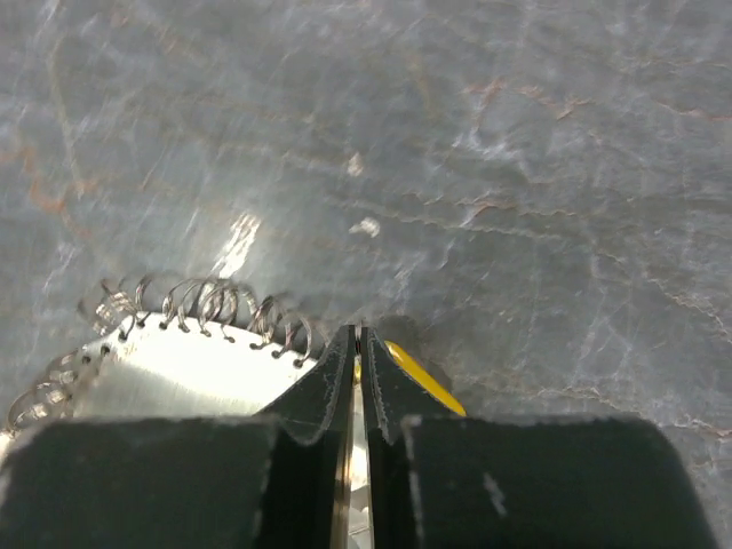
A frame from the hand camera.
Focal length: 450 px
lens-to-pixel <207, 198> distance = 184 mm
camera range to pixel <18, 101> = 186 mm
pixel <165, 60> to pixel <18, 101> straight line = 65 mm
